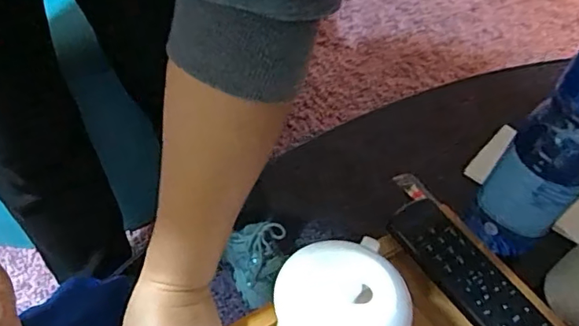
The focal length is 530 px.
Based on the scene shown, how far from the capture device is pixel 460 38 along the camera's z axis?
1440mm

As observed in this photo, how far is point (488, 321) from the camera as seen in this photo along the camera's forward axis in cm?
42.0

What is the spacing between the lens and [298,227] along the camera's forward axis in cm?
103.0

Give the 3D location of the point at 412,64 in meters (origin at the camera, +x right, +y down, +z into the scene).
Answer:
(0.288, -0.229, 1.357)

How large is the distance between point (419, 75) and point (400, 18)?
26.7cm

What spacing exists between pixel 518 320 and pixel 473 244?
0.072 metres

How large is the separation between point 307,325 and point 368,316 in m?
0.036

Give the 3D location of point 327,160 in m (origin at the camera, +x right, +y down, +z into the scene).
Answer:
(0.077, 0.000, 1.168)

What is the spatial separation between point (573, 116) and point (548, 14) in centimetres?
121.9

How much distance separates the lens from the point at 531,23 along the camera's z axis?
148.3 cm

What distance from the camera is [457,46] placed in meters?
1.427

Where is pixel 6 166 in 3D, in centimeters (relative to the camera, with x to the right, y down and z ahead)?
(-32.0, 0.4, 57.4)

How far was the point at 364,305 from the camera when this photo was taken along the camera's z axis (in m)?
0.317

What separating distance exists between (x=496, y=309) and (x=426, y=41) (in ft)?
3.548

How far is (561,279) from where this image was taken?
0.456 m

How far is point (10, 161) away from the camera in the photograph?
0.574m

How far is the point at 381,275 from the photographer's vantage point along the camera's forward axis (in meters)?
0.325
